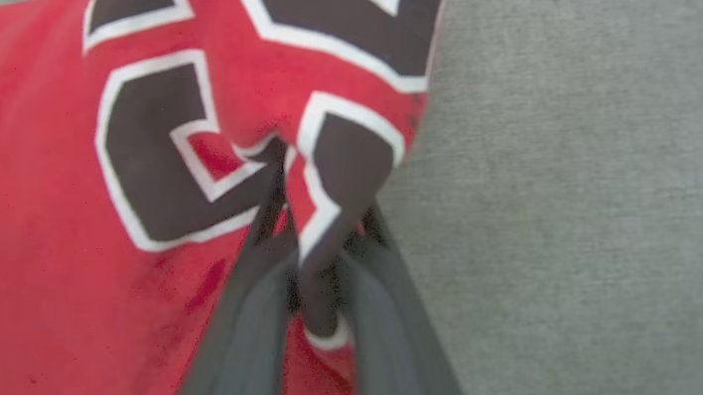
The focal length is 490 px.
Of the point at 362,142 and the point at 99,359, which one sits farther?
the point at 99,359

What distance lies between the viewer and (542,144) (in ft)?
0.57

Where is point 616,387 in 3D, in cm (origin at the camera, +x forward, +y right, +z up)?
(17.3, 8.8, -6.3)

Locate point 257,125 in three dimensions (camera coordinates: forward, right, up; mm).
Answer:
(83, -17, 13)

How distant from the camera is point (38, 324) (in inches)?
5.50

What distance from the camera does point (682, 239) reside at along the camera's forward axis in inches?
6.88

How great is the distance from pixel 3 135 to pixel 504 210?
159mm

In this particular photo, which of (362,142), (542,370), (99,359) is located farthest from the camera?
(542,370)

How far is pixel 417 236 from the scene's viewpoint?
17.4 centimetres

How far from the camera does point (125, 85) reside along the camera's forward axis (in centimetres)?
8.9

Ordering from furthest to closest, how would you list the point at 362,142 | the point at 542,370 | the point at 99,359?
the point at 542,370, the point at 99,359, the point at 362,142

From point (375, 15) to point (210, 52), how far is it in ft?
0.10

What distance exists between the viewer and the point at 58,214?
12.8 centimetres

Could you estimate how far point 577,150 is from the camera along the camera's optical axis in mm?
175

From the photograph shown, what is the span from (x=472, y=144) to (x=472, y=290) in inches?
2.00

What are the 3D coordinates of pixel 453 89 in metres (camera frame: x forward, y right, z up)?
(0.176, 0.037, 0.039)

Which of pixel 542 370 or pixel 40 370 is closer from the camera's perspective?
pixel 40 370

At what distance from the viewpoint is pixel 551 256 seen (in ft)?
0.57

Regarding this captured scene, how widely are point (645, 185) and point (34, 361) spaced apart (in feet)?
0.69

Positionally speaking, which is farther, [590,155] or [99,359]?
[590,155]

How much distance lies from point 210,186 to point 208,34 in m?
0.03

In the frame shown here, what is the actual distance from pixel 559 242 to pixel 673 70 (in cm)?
7.6

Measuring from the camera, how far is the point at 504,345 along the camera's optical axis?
0.570 feet
